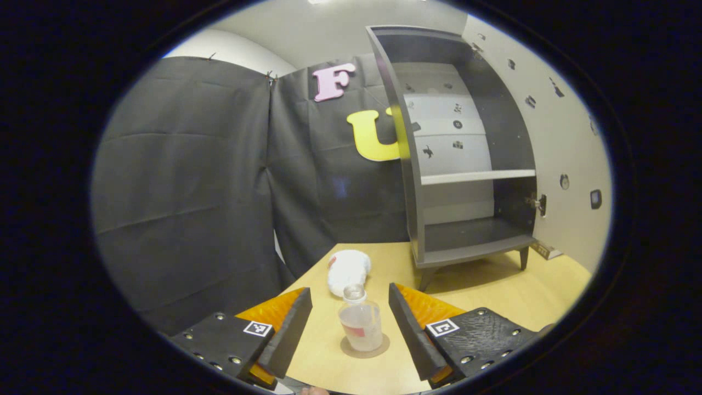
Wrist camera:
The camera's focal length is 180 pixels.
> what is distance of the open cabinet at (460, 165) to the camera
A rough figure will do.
60 cm.
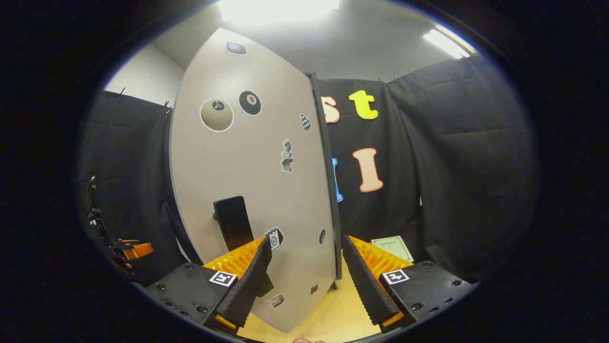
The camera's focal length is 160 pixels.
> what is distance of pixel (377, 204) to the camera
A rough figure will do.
92 cm.
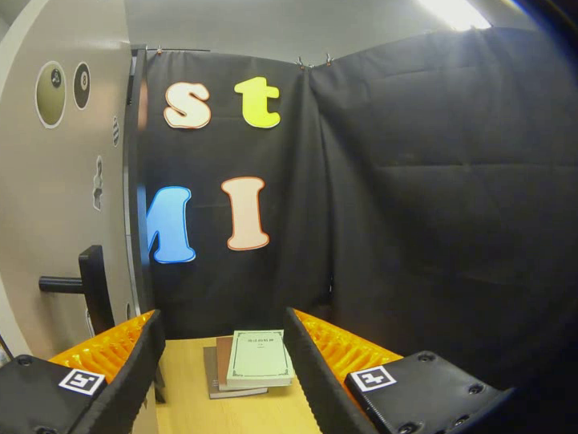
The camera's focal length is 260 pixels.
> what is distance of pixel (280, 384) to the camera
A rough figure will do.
53 cm.
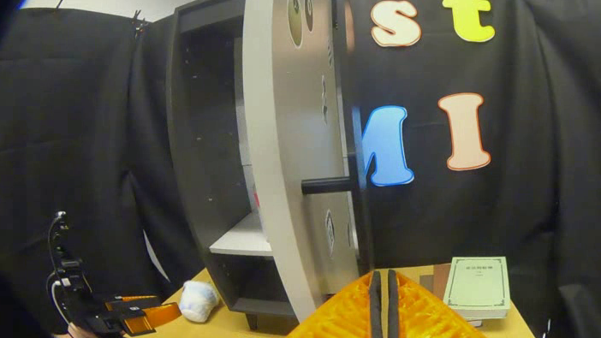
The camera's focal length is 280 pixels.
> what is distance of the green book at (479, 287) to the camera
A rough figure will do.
53 cm.
